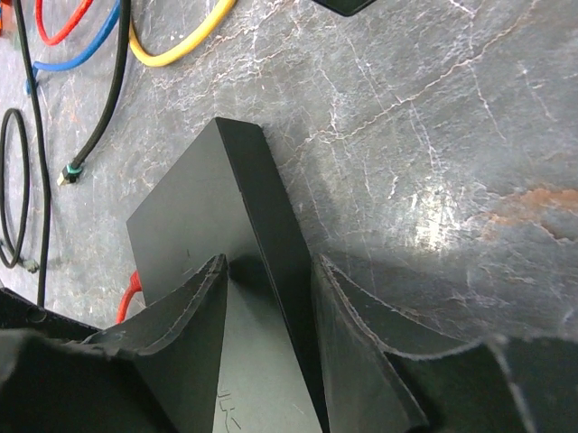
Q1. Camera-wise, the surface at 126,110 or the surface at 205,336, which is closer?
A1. The surface at 205,336.

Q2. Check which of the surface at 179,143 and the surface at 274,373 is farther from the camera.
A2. The surface at 179,143.

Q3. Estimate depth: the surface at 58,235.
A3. 41.4 cm.

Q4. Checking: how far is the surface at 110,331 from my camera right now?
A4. 7.7 cm.

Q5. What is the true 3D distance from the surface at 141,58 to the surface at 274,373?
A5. 21.0 cm.

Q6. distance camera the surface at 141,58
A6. 24.6 cm.

